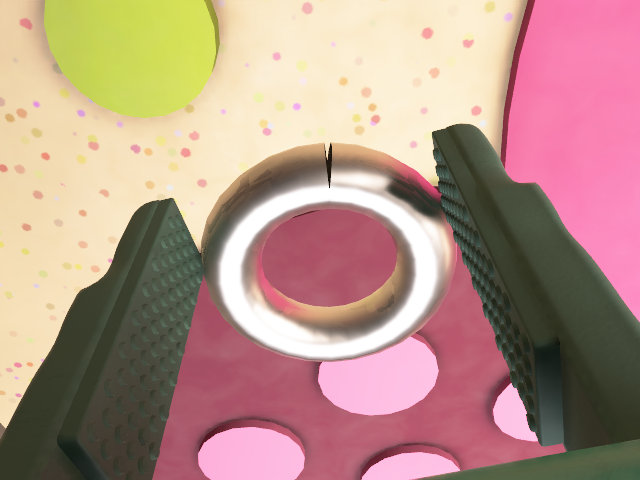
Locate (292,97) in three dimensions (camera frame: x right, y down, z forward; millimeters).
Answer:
(-22, -114, 452)

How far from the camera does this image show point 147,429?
9.9cm

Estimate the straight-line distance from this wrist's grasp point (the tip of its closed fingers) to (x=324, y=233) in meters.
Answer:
0.36

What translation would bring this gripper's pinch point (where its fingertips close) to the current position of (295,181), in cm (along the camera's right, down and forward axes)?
(-0.3, 0.0, -1.7)

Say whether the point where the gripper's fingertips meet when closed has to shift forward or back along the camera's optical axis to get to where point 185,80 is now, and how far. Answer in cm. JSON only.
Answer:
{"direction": "forward", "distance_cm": 27.3}

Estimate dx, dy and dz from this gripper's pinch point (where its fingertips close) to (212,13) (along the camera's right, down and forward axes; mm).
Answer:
(-75, -149, 259)

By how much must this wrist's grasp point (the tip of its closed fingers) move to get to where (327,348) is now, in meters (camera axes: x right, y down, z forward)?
(0.005, 0.043, 0.012)

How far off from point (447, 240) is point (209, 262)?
0.196 ft

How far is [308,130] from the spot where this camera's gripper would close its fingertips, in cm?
33.2

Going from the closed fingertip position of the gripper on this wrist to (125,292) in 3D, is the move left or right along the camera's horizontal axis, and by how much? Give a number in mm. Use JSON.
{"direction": "left", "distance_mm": 34}

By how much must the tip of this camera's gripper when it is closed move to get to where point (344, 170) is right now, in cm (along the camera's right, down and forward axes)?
(0.8, -0.3, -1.7)

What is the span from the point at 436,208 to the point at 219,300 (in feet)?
0.20

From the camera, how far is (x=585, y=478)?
4.3 centimetres

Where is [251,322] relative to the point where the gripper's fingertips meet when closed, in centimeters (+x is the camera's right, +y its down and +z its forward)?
(-1.6, 3.5, 0.6)

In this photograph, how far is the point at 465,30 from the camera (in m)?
0.43

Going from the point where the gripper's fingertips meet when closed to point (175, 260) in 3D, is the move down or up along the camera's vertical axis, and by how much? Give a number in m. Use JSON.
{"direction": "down", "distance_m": 0.018}

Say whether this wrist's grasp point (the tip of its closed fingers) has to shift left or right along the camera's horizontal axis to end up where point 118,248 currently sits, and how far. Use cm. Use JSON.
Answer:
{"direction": "left", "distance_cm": 4.1}

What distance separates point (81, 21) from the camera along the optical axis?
39.3 centimetres

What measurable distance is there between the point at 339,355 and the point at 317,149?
6.1 cm

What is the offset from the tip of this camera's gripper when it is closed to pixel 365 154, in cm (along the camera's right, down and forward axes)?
(1.3, -0.7, -1.5)
